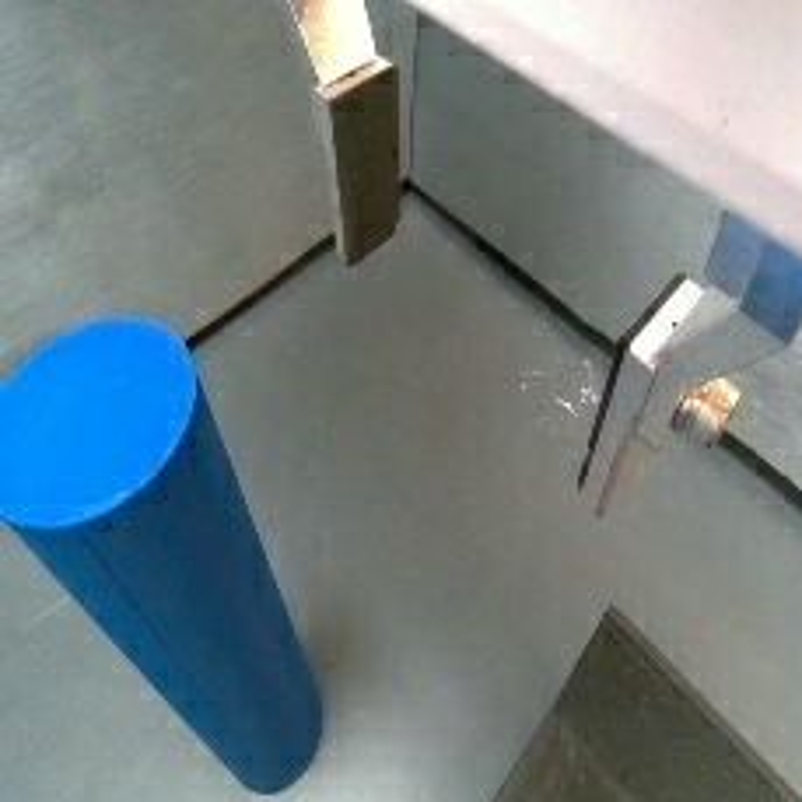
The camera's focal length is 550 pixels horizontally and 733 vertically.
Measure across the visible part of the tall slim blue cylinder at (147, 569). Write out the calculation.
True span ≈ 12.0 cm
Edge pixels: (59, 337), (221, 762)
Span in the image = √((221 − 59)² + (762 − 337)²) = 455 px
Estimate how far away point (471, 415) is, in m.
0.30
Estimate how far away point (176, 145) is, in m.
0.31
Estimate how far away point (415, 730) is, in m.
0.22
